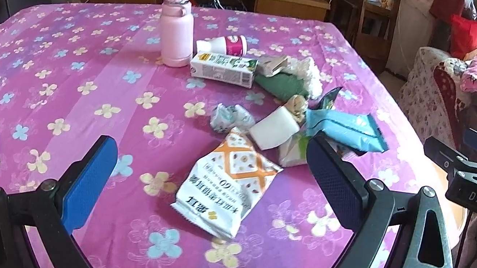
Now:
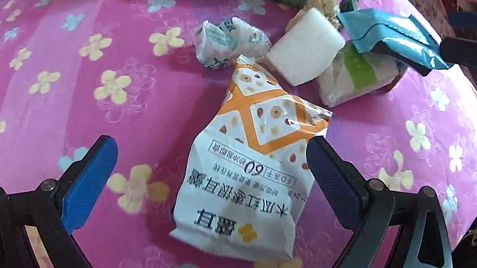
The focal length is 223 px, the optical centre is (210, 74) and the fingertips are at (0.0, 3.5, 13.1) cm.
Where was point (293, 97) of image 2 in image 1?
[257, 154]
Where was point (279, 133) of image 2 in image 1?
[244, 170]
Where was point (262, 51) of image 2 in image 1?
[248, 127]
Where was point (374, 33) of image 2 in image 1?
[320, 125]
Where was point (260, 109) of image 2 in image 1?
[235, 154]
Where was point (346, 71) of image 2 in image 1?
[297, 146]
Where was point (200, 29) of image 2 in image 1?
[216, 107]
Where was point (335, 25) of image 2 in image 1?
[299, 118]
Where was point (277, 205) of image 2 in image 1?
[232, 207]
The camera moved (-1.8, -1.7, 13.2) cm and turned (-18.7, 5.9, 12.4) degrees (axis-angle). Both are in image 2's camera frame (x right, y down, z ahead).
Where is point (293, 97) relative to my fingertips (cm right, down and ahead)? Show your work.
In image 1: (257, 154)
Lens distortion: small
Without the rotation = (257, 154) rotated by (18.7, -5.9, -12.4) degrees = (239, 69)
Shift in x = 239 − 293 = -54 px
Pixels from centre = 239 − 210 = 29 px
Depth = (focal length × move right − pixels from centre × move ahead) ÷ shift = (223 × (-1.8) − 29 × 13.2) ÷ (-54) = (-401.4 − 382.8) ÷ (-54) = -784.2 ÷ (-54) = 14.5 cm
Right of the camera ≈ 5.8 cm
Down from the camera ≈ 1.6 cm
From the fingertips = (right, down, depth) − fingertips = (5.8, 1.6, 14.5) − (0.0, 3.5, 13.1) = (5.8, -1.9, 1.4) cm
Would the fingertips close on that exact spot? no
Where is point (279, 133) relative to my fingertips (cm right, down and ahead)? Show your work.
In image 1: (244, 170)
Lens distortion: small
Without the rotation = (244, 170) rotated by (18.7, -5.9, -12.4) degrees = (230, 86)
Shift in x = 230 − 279 = -49 px
Pixels from centre = 230 − 210 = 20 px
Depth = (focal length × move right − pixels from centre × move ahead) ÷ shift = (223 × (-1.8) − 20 × 13.2) ÷ (-49) = (-401.4 − 264) ÷ (-49) = -665.4 ÷ (-49) = 13.6 cm
Right of the camera ≈ 4.5 cm
Down from the camera ≈ 3.8 cm
From the fingertips = (right, down, depth) − fingertips = (4.5, 3.8, 13.6) − (0.0, 3.5, 13.1) = (4.5, 0.3, 0.5) cm
Would the fingertips close on that exact spot? maybe
